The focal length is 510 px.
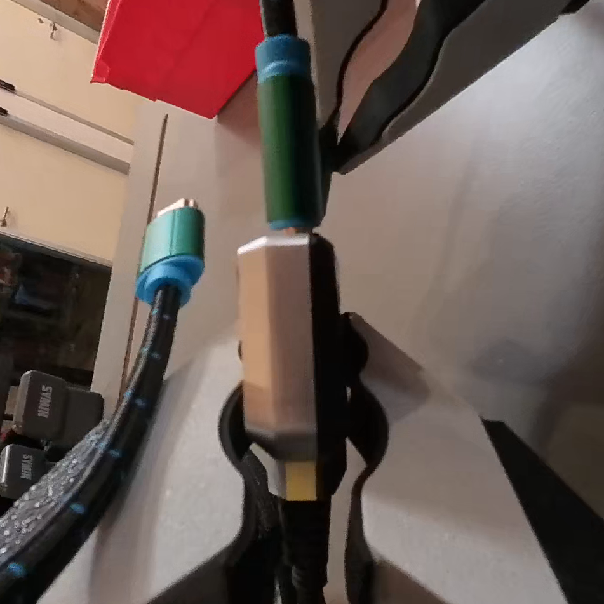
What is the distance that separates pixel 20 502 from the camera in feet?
0.239

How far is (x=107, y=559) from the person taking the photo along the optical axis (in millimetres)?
65

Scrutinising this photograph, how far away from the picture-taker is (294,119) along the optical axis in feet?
0.319

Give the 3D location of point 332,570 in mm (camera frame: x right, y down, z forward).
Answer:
(12, 106, 187)

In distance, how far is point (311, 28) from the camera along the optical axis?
0.387 ft

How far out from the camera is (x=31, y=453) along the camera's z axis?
0.545 m

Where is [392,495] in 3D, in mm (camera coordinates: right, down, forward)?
(14, 30, 76)

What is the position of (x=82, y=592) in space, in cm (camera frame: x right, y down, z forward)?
(-2.8, 3.7, 6.1)

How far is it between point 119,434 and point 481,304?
123mm

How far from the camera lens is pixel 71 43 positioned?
4812mm

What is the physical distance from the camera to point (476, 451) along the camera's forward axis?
85 millimetres

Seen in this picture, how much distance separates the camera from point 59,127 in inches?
173.25

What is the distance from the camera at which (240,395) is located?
10.0 cm
